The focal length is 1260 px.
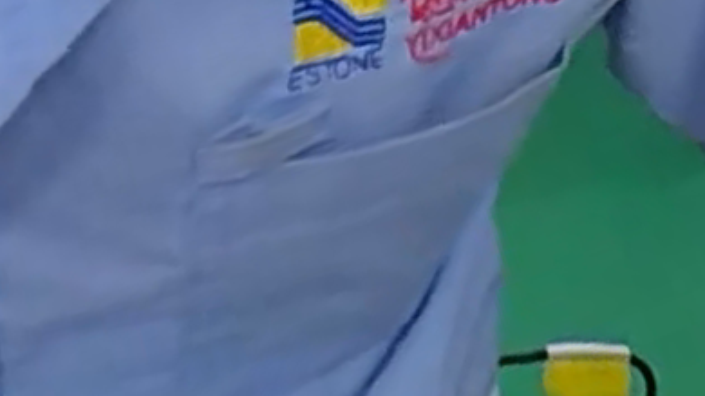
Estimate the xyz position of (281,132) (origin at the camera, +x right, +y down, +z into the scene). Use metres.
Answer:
(-0.013, -0.012, 0.236)

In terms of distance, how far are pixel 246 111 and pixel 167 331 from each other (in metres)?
0.077

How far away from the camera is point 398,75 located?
24.5 cm

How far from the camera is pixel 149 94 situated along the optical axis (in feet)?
0.710

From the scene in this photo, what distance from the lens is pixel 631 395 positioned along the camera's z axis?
0.613 metres

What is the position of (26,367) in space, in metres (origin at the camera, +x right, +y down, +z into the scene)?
(-0.075, 0.039, 0.289)

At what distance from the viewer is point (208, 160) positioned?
23.1 centimetres

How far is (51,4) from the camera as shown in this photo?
0.182 meters

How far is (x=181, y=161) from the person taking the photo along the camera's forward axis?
23.1cm

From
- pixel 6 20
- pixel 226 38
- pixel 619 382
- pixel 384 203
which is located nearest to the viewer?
pixel 6 20

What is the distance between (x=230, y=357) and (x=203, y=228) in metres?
0.068

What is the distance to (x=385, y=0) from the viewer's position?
23.5 centimetres

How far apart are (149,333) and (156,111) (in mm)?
85

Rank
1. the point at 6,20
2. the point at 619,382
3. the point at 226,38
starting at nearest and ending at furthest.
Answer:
the point at 6,20
the point at 226,38
the point at 619,382

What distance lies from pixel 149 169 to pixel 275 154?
2.4cm

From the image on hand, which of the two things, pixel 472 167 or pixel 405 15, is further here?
pixel 472 167

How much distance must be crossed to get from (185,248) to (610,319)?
42.1cm

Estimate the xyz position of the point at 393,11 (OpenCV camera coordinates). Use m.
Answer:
(0.008, -0.035, 0.237)

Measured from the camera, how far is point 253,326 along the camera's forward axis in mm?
298

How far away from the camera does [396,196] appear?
0.271m

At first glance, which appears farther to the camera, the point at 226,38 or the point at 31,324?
the point at 31,324

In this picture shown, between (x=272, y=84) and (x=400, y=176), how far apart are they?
44 millimetres

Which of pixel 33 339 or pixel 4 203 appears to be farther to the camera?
pixel 33 339
